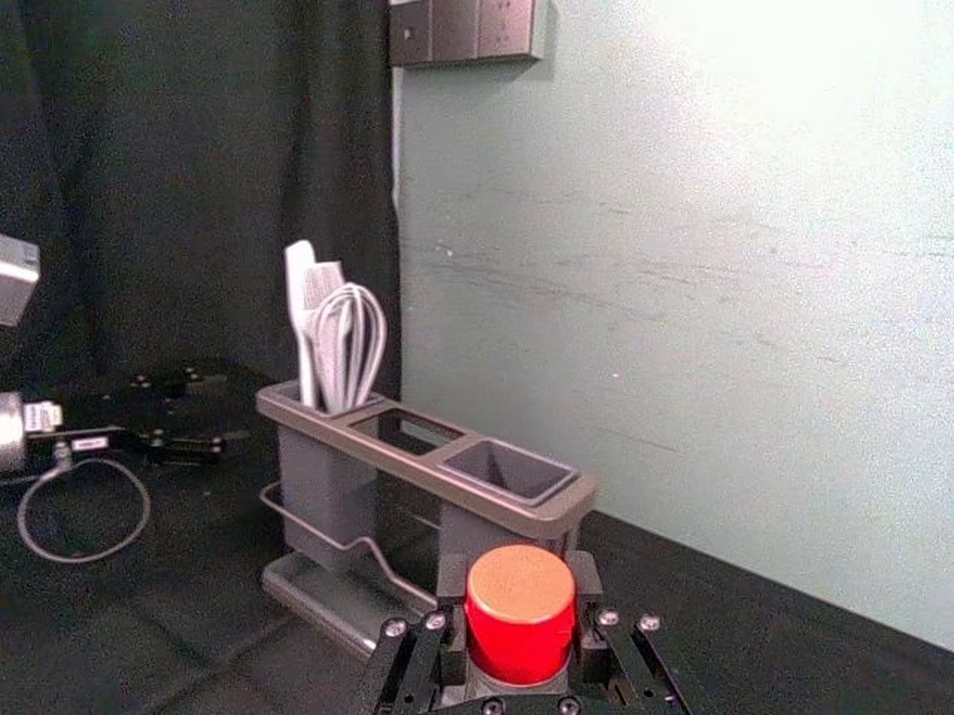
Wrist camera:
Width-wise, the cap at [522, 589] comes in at 2.5 centimeters.
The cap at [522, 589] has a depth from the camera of 13.9 centimeters.
